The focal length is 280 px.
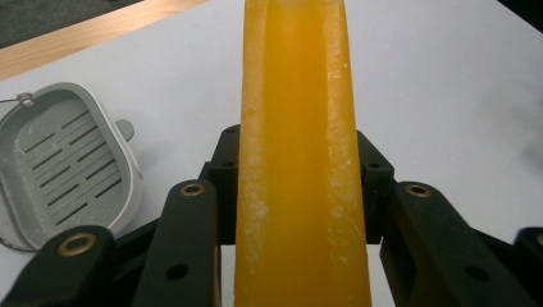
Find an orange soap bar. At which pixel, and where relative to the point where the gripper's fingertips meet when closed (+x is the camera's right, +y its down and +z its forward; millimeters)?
(297, 166), offset (2, 8, -33)

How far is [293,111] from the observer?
0.078 m

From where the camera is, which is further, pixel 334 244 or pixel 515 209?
pixel 515 209

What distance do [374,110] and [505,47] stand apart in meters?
0.230

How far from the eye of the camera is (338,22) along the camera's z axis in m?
0.088

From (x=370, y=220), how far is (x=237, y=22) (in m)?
0.309

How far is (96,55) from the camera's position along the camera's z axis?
0.934ft

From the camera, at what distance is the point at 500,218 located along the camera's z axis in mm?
263

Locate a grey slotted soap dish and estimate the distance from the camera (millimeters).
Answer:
[60, 169], 203 millimeters

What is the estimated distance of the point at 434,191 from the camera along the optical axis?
0.250ft

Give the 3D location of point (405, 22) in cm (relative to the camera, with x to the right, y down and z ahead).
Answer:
(17.4, -17.2, 36.0)

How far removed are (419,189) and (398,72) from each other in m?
0.287

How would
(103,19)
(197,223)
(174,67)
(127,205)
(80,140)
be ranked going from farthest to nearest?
1. (103,19)
2. (174,67)
3. (80,140)
4. (127,205)
5. (197,223)

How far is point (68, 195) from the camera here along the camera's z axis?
0.197 meters

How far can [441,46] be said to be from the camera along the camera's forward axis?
1.145 ft

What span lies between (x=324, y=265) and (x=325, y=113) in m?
0.040

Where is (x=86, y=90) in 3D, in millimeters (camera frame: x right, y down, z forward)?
(-138, -48, 206)

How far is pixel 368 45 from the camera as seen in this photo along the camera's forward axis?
1.097 feet

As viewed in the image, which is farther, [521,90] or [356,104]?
[521,90]
